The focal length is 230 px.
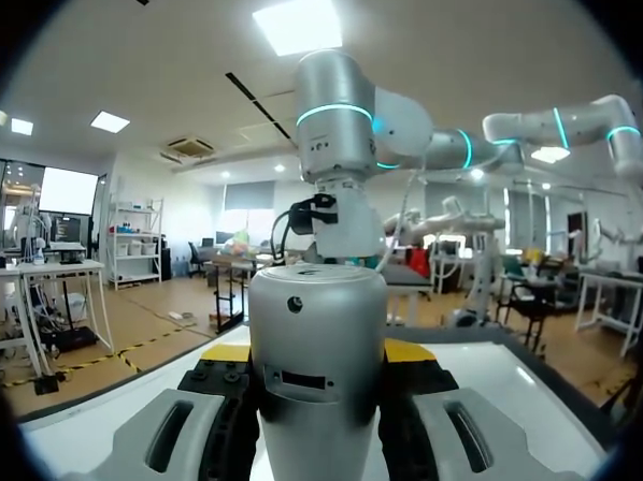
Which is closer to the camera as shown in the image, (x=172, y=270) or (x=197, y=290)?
(x=197, y=290)

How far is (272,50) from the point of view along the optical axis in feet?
4.848

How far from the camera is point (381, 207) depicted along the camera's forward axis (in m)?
4.488

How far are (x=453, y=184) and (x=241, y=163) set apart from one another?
442.0 centimetres

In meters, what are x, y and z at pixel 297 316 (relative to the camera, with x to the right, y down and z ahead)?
(-0.007, 0.023, 0.067)

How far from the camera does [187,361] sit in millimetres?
284

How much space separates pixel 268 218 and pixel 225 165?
1506 millimetres

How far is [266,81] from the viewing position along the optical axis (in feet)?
6.341

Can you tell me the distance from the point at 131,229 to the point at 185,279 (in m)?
1.712

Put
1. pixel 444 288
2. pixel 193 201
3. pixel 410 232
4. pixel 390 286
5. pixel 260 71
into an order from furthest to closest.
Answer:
pixel 193 201 > pixel 444 288 > pixel 260 71 > pixel 410 232 > pixel 390 286

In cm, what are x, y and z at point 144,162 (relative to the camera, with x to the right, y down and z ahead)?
(-373.3, -165.9, 352.9)

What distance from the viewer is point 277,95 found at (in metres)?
2.218

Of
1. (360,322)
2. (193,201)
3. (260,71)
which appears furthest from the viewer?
(193,201)

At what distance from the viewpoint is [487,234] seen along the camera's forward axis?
162.7 centimetres

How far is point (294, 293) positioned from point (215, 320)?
2565 mm

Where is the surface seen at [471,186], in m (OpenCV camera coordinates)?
(3.216, -1.177, 4.032)

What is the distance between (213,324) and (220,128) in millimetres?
2754

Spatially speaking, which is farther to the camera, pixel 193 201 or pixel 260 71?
pixel 193 201

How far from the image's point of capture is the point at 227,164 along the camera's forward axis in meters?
4.205

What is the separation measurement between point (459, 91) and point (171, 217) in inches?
222.47

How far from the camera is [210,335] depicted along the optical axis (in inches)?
76.69

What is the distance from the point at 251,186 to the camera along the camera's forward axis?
5027 millimetres

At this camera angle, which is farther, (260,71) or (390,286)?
(260,71)
